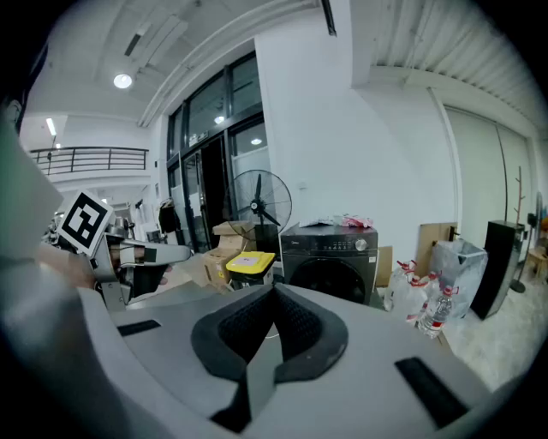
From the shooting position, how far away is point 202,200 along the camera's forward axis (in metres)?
2.648

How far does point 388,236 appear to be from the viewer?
1118mm

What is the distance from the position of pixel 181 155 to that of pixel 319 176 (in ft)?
11.420

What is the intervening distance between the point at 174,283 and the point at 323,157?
2957 mm

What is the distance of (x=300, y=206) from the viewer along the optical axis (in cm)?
149.3

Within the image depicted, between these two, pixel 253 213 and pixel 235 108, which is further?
pixel 235 108

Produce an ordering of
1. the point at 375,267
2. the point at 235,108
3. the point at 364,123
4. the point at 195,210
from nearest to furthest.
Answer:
the point at 375,267 → the point at 364,123 → the point at 235,108 → the point at 195,210

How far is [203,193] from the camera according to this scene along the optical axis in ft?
8.515

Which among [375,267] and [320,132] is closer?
[375,267]

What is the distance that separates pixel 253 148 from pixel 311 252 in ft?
6.425

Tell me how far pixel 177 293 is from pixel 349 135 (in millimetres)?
3083

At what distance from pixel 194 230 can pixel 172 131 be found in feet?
10.920

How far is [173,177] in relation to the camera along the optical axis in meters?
3.283

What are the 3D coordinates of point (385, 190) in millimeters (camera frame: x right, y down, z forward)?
(1141, -321, 1061)

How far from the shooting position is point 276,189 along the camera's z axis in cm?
135.4

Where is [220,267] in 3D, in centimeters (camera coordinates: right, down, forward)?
(-64.5, 54.1, 144.7)

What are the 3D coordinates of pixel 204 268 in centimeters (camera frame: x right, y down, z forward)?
(-102.8, 68.7, 171.1)

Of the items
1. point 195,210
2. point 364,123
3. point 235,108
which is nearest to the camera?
point 364,123

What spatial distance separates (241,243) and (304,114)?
181.5cm

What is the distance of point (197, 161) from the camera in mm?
2559

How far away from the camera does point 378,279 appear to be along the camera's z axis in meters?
1.225

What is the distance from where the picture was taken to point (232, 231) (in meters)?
1.767

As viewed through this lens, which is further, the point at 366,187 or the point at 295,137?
the point at 295,137
